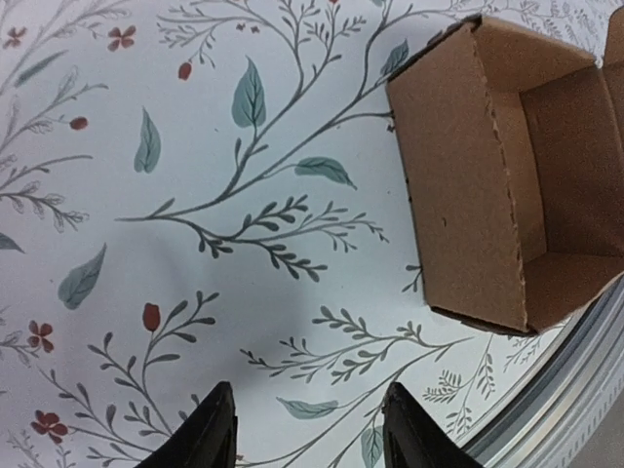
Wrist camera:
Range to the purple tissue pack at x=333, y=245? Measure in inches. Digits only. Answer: not in this picture
What depth does the camera see the spot at pixel x=292, y=51 at? Measure in inches. Digits only. Answer: 5.2
Is it the paper box at x=483, y=175 or the spot at pixel x=199, y=106 that's farther from the camera? Answer: spot at pixel x=199, y=106
